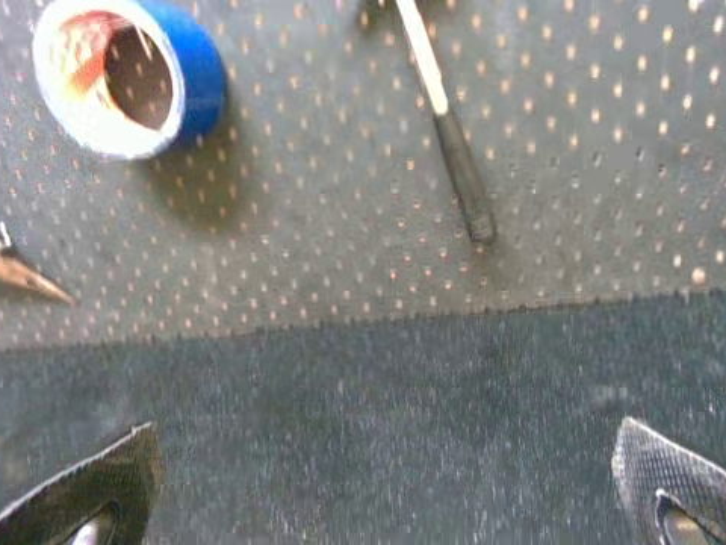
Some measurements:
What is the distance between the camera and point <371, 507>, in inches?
About 9.9 inches
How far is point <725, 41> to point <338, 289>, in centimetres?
About 28.3 centimetres
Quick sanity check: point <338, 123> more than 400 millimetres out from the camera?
Nope
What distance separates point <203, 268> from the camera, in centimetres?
About 39.5 centimetres
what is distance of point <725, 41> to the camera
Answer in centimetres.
About 25.8 centimetres
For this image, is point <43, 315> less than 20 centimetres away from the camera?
Nope
